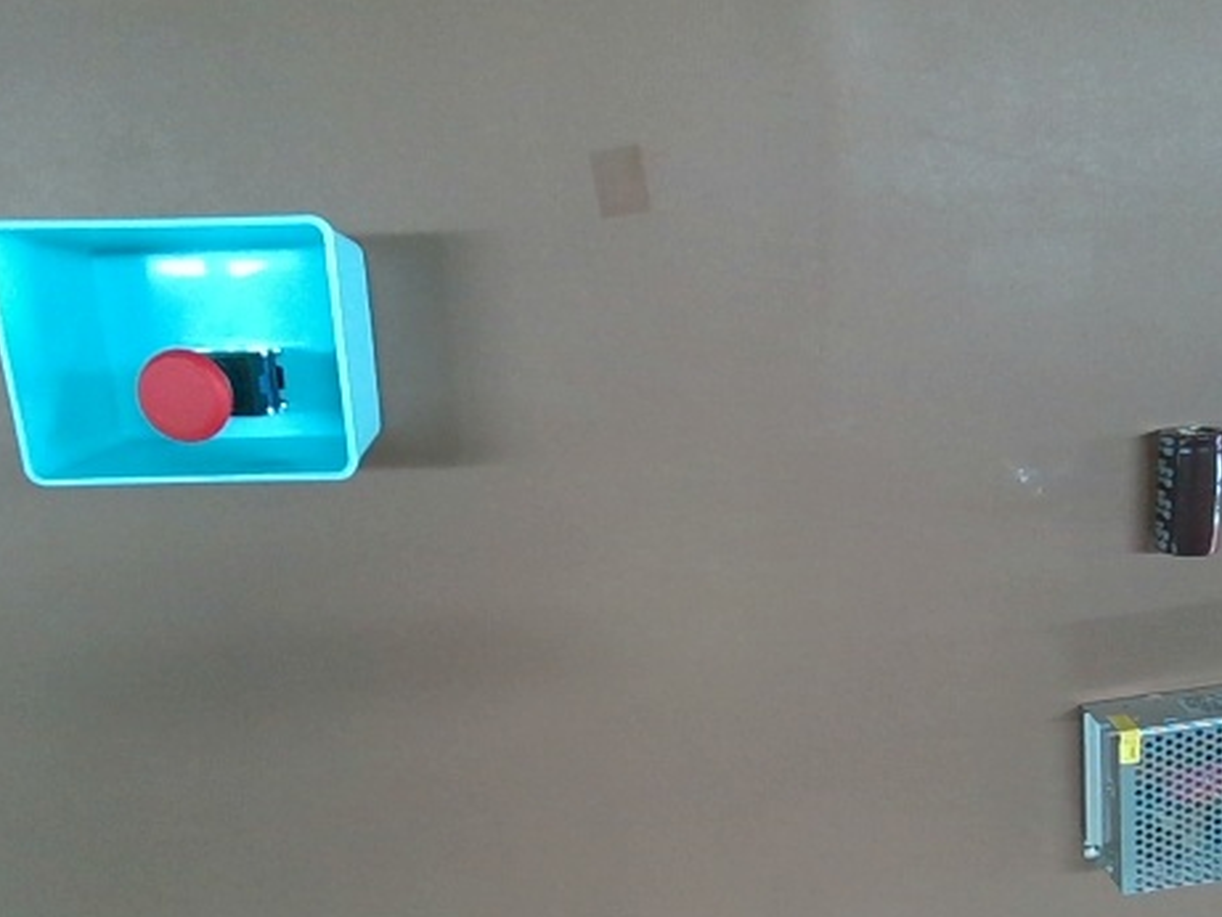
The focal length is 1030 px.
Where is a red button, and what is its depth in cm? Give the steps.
Position in the image: (184, 390)
Endpoints: (139, 396), (231, 396)
Span in pixels = 231 - 139 = 92 px
True span ≈ 3.7 cm
Depth = focal length × true span / span in pixels = 1030 × 3.7 / 92 = 41.4 cm
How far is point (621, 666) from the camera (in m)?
0.55
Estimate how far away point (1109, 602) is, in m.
0.54
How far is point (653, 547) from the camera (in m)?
0.53
